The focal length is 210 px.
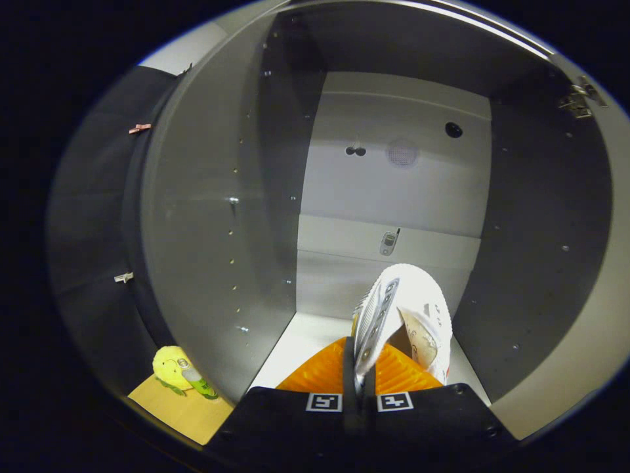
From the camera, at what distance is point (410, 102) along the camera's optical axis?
0.31 metres

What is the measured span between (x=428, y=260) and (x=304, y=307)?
10.81 inches

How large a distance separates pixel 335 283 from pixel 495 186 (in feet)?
1.21

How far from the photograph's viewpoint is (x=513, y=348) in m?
0.14

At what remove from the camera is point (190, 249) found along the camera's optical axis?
5.68 inches

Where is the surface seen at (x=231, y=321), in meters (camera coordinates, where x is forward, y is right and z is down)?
(0.200, -0.092, 0.099)

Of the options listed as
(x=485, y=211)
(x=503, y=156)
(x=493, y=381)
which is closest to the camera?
(x=493, y=381)

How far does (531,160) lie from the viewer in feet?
0.54

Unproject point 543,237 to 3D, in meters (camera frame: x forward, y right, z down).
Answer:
(0.145, 0.266, -0.003)

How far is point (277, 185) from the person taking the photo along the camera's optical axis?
0.28 metres

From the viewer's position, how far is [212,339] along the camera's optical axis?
163 mm

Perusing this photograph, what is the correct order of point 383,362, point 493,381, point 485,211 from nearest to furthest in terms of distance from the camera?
point 383,362 → point 493,381 → point 485,211

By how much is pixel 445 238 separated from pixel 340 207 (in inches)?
7.88

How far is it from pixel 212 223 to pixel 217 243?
0.02 metres

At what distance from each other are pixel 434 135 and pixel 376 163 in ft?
0.42

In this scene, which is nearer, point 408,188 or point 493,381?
point 493,381

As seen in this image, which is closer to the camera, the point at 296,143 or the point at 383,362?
the point at 383,362

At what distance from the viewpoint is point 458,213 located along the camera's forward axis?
0.32 metres

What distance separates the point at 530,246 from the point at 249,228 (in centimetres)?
34.8

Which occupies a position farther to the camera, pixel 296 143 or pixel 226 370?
pixel 296 143

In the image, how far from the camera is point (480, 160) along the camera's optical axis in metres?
0.29

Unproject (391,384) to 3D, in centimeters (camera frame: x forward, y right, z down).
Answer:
(7.2, 3.1, 7.9)

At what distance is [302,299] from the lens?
1.414 feet
